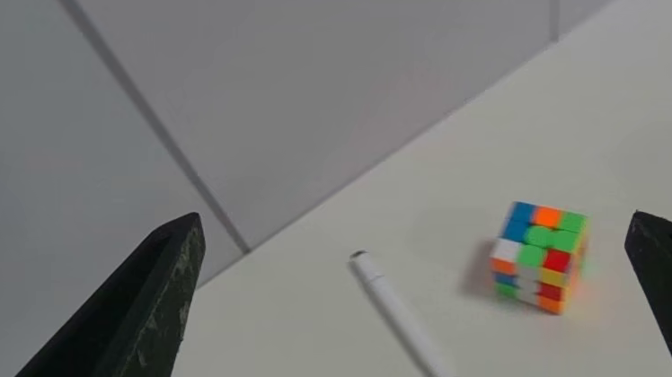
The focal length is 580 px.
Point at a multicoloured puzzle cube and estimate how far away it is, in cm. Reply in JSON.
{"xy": [538, 257], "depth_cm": 41.2}
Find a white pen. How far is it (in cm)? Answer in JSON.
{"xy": [404, 323], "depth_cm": 47.0}
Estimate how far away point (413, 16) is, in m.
0.52
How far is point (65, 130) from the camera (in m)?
0.42
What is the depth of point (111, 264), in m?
0.51
